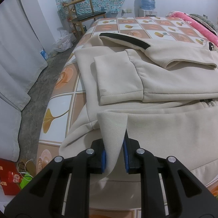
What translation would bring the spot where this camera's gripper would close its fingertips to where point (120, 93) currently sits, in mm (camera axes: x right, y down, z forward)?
(9, -55, 14)

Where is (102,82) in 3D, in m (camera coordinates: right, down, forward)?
(-0.010, -0.042, 0.158)

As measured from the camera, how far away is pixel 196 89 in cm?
12.4

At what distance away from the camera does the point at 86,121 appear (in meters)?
0.140

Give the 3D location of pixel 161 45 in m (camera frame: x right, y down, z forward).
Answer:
(0.112, -0.136, 0.169)

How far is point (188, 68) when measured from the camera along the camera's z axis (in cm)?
15.7

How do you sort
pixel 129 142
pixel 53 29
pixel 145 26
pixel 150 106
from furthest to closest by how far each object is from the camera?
pixel 53 29 → pixel 145 26 → pixel 150 106 → pixel 129 142

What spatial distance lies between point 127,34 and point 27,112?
1.155 m

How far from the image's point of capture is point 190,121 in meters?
0.114

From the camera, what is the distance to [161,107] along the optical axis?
0.439 feet

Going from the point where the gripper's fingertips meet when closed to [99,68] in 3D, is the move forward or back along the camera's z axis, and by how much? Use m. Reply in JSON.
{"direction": "forward", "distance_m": 0.041}

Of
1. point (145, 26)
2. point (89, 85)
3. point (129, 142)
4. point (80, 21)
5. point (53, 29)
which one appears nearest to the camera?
point (129, 142)

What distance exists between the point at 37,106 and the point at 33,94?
0.232 meters

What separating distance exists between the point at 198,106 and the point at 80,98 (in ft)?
0.672

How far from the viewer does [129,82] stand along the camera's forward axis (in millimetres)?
150

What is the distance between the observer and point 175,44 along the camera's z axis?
16.8cm

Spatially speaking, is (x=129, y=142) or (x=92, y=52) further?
(x=92, y=52)

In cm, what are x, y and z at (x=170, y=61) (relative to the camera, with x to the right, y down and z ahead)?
(11.1, -8.6, 14.8)

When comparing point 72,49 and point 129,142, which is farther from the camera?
point 72,49

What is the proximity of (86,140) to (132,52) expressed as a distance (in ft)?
0.605

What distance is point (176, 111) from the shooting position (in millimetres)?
126

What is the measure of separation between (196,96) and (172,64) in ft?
0.262

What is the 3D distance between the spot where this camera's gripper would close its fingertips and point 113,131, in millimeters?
32

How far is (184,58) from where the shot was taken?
0.485ft

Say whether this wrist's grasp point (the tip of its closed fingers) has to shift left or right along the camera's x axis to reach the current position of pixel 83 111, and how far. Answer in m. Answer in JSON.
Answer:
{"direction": "left", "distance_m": 0.045}

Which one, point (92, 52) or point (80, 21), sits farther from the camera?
point (80, 21)

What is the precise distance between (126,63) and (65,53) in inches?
56.38
